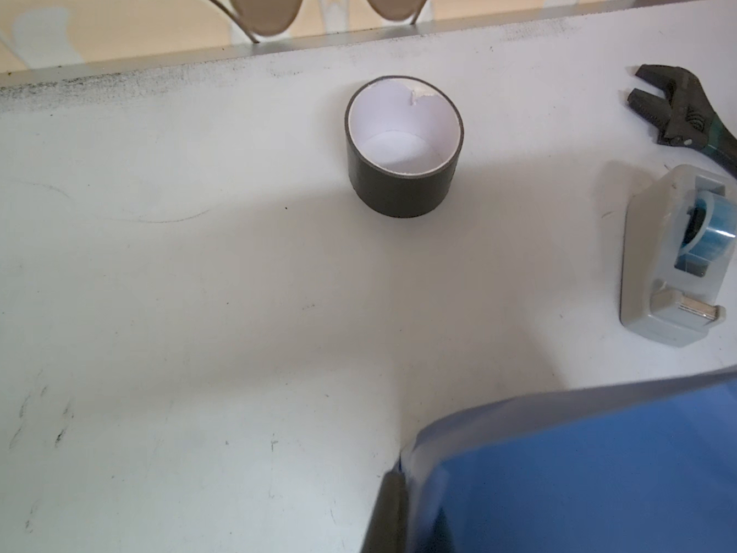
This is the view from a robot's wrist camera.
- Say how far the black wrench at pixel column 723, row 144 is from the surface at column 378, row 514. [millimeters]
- 419 millimeters.
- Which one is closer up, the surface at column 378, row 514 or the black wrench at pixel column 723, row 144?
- The surface at column 378, row 514.
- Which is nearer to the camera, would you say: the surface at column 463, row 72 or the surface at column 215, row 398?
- The surface at column 215, row 398.
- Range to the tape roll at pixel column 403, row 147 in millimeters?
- 310 millimeters.
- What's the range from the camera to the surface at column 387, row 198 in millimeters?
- 272 millimeters.
